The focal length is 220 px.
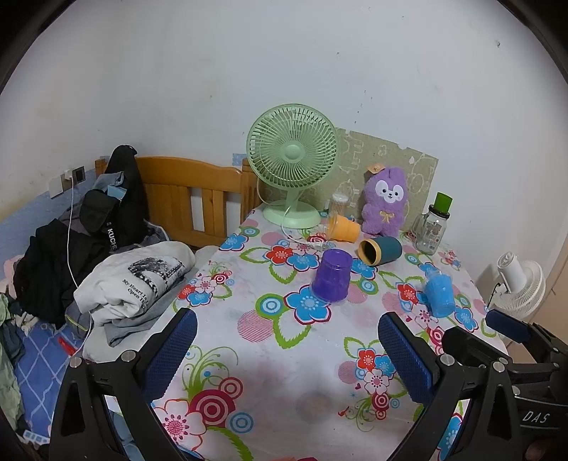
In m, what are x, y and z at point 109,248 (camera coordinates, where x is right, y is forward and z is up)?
(-0.661, 0.622, -0.002)

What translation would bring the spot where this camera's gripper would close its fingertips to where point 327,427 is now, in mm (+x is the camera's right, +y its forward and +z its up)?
(48, 60, -177)

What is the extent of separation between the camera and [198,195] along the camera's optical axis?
780mm

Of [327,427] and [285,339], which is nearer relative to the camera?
[327,427]

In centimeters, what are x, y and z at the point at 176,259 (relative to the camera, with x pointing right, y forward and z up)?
(-32.8, 59.3, -3.4)

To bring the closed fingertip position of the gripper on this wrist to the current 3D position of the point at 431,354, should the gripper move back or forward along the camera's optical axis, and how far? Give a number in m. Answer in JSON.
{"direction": "back", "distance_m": 0.063}

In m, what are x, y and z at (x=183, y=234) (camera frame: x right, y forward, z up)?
(-0.446, 0.875, 0.058)

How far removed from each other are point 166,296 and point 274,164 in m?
0.42

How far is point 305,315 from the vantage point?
34.4 centimetres

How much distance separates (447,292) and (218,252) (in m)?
0.49

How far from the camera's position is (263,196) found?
72.6 cm

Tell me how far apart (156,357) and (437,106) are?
0.82m

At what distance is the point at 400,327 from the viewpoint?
3.51 inches

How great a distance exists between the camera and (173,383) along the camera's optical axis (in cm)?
21.0

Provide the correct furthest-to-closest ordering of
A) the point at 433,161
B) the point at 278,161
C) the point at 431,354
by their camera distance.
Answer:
the point at 433,161
the point at 278,161
the point at 431,354

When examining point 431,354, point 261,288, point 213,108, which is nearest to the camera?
point 431,354

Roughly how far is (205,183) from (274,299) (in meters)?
0.55

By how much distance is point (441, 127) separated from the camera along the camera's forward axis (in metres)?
0.49

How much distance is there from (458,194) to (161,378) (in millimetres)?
866

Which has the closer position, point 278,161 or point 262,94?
point 278,161

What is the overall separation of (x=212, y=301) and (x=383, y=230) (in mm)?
506

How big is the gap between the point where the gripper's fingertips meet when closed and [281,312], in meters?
0.23

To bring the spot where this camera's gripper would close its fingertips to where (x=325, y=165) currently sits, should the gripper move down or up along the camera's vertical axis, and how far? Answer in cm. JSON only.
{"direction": "up", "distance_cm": 22.6}

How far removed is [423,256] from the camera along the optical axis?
0.56 meters

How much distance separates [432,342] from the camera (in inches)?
11.80

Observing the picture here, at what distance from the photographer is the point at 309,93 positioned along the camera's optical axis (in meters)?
0.54
